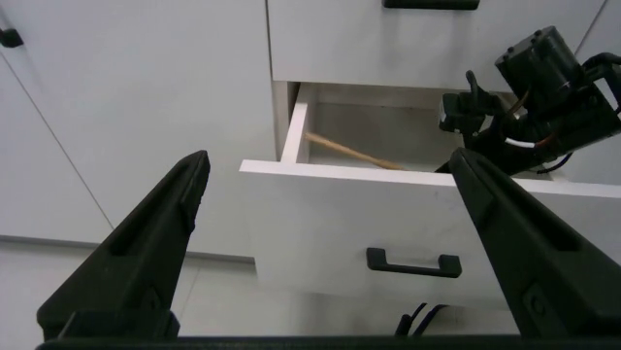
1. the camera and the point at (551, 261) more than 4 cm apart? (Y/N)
Y.
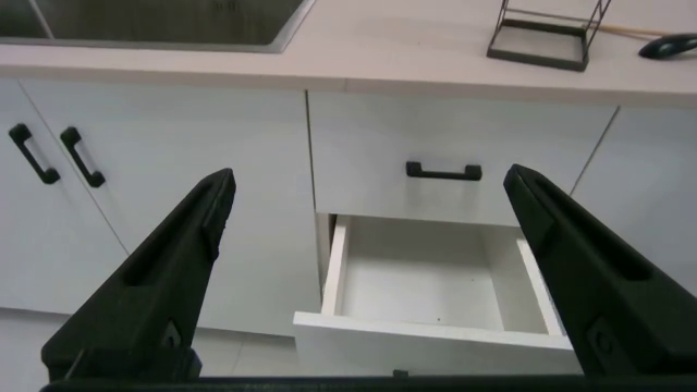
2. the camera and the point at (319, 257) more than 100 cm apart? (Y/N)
N.
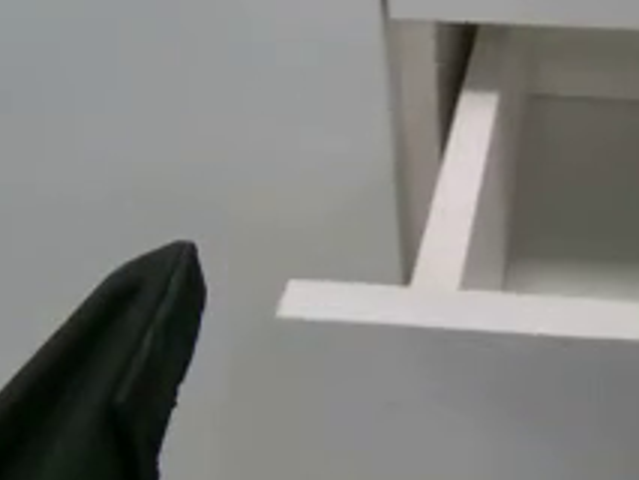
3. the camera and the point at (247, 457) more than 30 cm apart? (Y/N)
Y.
